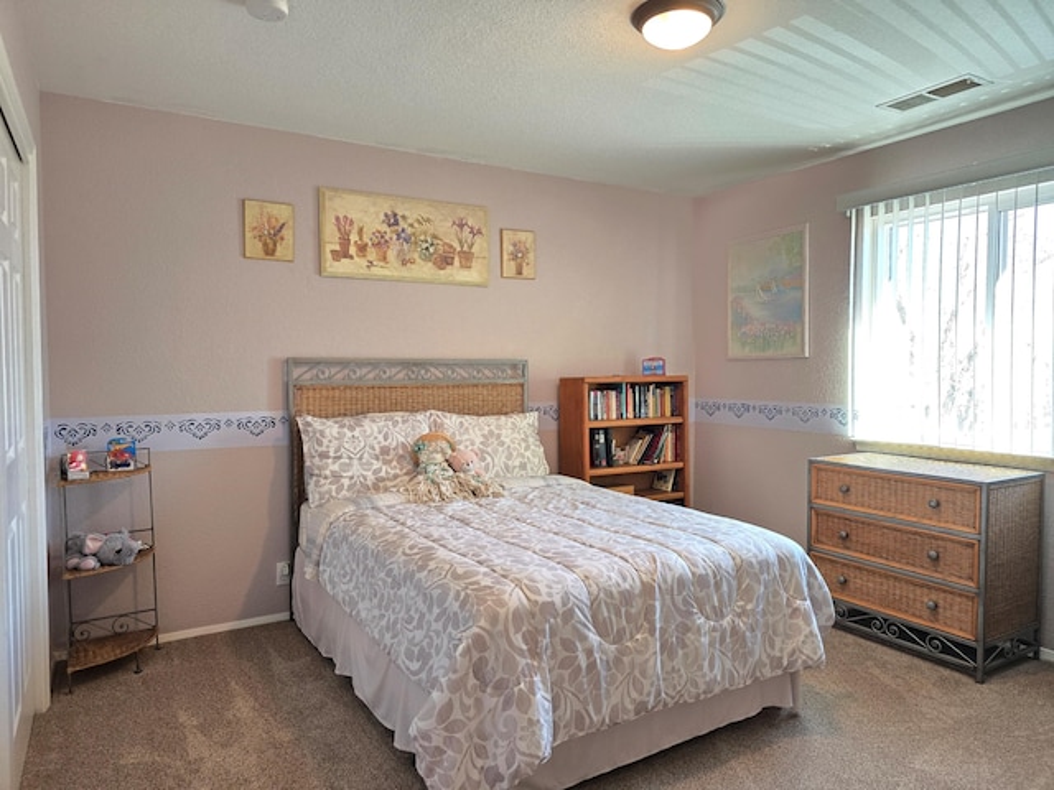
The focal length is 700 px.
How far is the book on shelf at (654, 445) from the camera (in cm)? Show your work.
Opposite edges: (664, 425), (652, 464)
Real size ≈ 25.5 cm
Size in pixels = √((664 − 652)² + (464 − 425)²) = 41 px
Depth = focal length × real size ÷ size in pixels = 700 × 25.5 ÷ 41 = 435.4 cm
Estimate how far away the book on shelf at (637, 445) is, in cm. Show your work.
Opposite edges: (645, 430), (628, 464)
Real size ≈ 23.8 cm
Size in pixels = √((645 − 628)² + (464 − 430)²) = 38 px
Depth = focal length × real size ÷ size in pixels = 700 × 23.8 ÷ 38 = 438.4 cm
